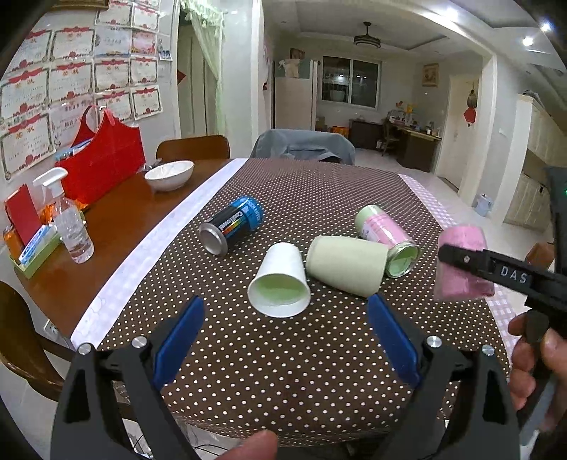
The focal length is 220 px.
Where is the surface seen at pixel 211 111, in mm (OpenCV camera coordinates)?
(-820, -1400, 2028)

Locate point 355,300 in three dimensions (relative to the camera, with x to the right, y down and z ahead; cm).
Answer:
(10.1, 9.0, 29.2)

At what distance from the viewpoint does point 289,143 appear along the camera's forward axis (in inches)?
40.23

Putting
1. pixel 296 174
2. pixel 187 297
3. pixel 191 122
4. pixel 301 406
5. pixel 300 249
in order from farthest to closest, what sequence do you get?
1. pixel 191 122
2. pixel 296 174
3. pixel 300 249
4. pixel 187 297
5. pixel 301 406

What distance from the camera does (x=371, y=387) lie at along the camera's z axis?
0.185m

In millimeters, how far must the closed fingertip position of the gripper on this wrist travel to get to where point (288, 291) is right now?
140

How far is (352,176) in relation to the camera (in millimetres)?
707

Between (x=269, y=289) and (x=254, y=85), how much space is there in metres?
2.438

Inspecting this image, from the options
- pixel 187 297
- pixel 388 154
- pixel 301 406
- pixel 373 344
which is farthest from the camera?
pixel 388 154

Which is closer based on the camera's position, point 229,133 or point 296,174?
point 296,174

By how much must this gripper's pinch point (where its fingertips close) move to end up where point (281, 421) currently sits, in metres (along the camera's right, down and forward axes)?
(-0.003, 0.148, 0.028)

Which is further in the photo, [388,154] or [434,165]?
[388,154]

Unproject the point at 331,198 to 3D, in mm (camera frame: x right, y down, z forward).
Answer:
(121, -102, 554)

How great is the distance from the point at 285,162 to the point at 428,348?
81.0 cm

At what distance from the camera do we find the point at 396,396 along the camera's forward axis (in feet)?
0.561

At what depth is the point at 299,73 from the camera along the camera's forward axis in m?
2.978

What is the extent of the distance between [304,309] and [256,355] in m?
0.090

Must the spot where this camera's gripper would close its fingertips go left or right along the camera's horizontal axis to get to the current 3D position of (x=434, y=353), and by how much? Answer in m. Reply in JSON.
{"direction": "right", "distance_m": 0.057}

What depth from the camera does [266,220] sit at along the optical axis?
1.498 ft

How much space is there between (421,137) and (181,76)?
386.5 cm

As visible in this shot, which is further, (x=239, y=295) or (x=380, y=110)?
(x=380, y=110)

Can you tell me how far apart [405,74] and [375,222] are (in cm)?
553.2

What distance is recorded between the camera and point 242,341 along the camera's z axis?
236 mm

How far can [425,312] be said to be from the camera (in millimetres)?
264

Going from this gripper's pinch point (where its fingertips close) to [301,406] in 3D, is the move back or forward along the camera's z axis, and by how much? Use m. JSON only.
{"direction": "forward", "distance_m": 0.041}

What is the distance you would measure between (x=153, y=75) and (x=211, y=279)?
56.43 inches

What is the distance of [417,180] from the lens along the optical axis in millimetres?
2961
